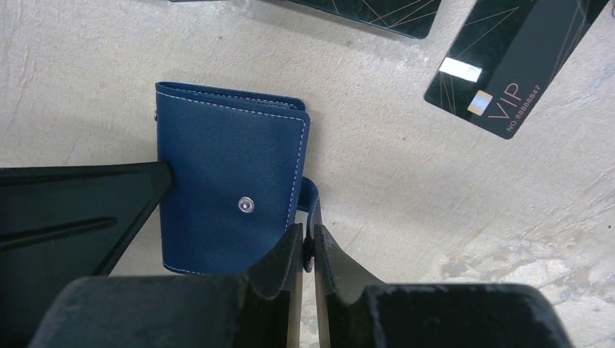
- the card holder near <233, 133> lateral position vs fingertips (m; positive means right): -0.035
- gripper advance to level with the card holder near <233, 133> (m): 0.034
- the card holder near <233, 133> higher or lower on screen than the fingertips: higher
